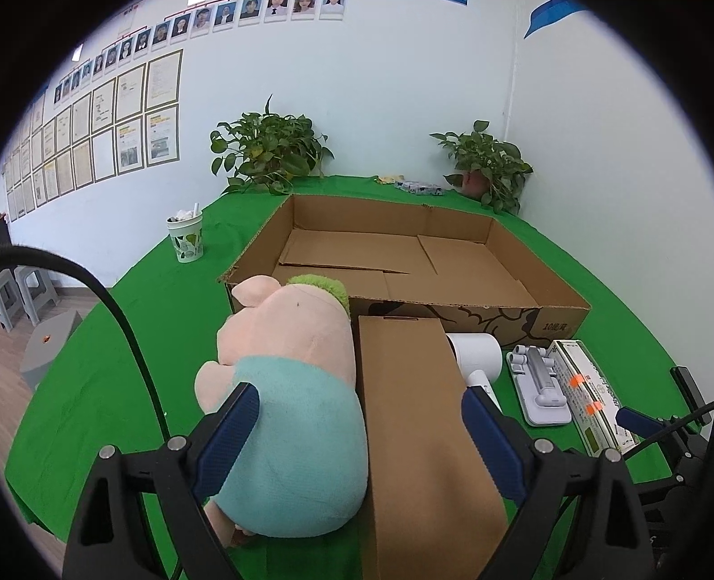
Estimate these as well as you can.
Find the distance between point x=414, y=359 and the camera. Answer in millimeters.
about 211 millimeters
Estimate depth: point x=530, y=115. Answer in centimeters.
about 87.3 centimeters
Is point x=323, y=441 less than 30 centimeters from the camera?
yes
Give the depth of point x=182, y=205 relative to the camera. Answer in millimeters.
about 1186 millimeters
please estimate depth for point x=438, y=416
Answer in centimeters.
about 16.7 centimeters
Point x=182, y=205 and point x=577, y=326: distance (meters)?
about 1.585 meters
